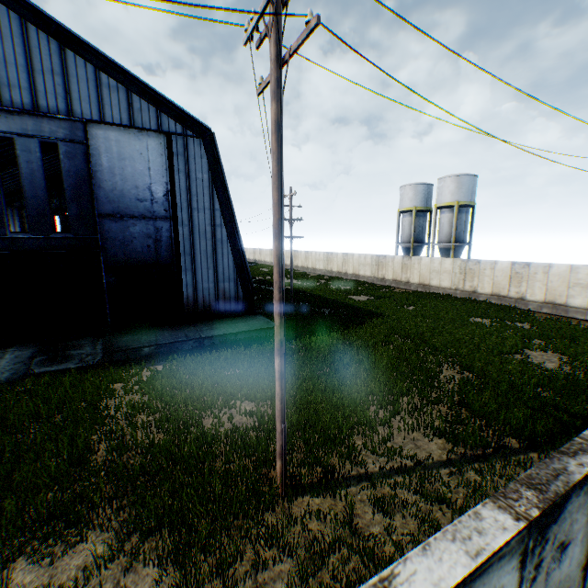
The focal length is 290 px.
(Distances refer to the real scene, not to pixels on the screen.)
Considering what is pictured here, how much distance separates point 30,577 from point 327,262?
143ft

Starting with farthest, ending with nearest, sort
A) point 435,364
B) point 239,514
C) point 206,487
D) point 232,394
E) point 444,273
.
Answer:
point 444,273 → point 435,364 → point 232,394 → point 206,487 → point 239,514

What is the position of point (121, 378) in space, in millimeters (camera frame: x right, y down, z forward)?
(-6752, 3295, 11523)

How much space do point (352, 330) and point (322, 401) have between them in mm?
7651

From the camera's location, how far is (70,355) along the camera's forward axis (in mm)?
13383

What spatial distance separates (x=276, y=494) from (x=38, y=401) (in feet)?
27.6

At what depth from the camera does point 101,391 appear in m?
10.4

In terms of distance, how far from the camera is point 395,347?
47.8ft

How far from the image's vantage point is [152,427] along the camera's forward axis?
346 inches

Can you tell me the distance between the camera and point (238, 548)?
16.6ft

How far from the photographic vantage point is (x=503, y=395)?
9859 millimetres

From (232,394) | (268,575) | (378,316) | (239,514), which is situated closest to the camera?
(268,575)

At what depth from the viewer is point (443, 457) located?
7.51 metres

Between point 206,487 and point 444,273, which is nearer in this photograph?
point 206,487

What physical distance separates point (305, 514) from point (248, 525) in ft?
3.71

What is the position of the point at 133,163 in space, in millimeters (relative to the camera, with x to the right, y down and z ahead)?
(-8376, -6792, 15359)

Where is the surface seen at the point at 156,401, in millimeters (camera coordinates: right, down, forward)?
(-4551, 3547, 9742)

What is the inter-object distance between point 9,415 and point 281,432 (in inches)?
354

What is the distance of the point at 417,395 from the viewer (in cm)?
1034

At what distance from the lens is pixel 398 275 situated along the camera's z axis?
111 feet

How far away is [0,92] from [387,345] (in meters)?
20.9

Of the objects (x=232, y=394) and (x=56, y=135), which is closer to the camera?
(x=232, y=394)

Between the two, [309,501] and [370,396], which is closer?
[309,501]
